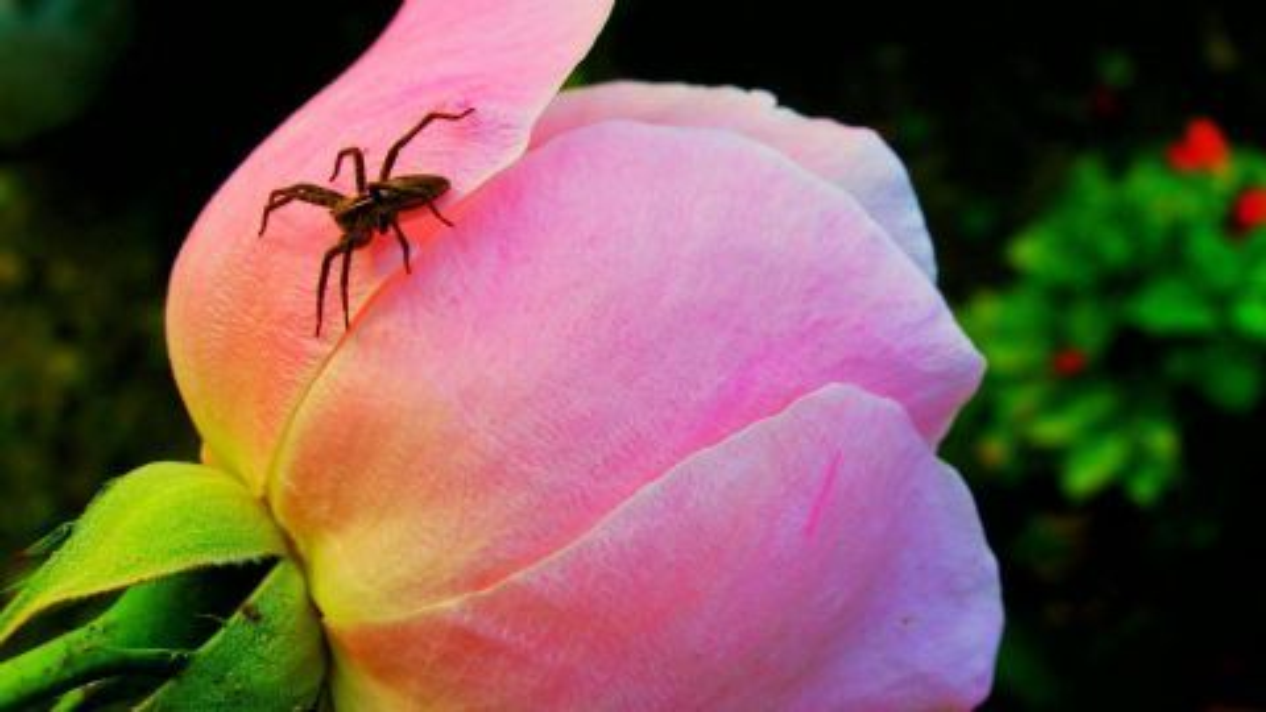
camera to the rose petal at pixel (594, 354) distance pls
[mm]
Roughly 211 millimetres.
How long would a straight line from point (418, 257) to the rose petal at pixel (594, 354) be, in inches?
Roughly 0.7 inches.
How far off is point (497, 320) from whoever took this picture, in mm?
Roughly 212 millimetres.
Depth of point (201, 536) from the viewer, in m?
Roughly 0.212 metres.
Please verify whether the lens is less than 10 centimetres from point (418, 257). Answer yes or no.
No.
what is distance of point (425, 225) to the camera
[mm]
Roughly 217 millimetres.
